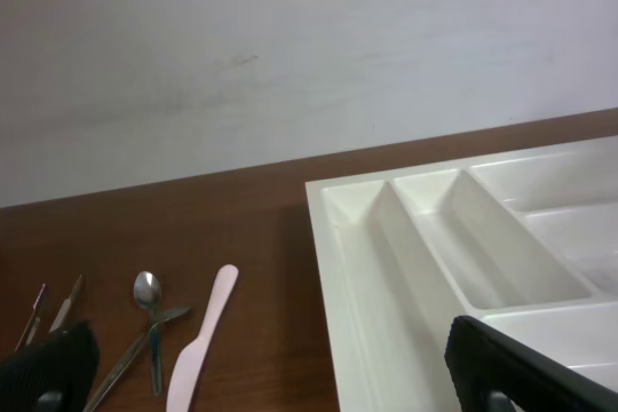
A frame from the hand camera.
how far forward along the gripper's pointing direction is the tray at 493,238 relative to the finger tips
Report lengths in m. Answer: It's 0.224 m.
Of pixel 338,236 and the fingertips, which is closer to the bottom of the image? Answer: The fingertips are nearer the bottom of the image than pixel 338,236.
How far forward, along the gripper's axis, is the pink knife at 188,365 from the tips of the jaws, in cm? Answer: Approx. 14.3 cm.
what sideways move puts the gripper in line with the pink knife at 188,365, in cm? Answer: Something like 7.0 cm to the left.
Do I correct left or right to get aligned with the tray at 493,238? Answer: right
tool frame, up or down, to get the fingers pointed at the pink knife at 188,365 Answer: Move down.
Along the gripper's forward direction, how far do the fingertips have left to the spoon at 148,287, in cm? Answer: About 22.4 cm along the axis.
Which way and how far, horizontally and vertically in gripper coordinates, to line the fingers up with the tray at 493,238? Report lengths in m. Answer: In the gripper frame, pointing the fingers straight at the tray at 493,238 calls for a shift of 0.202 m to the right and 0.104 m down.
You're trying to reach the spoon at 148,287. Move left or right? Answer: Going by the photo, left.
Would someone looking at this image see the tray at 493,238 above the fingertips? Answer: Yes.
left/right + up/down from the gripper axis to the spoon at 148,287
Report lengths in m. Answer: It's 0.126 m to the left and 0.162 m down in the gripper's frame.
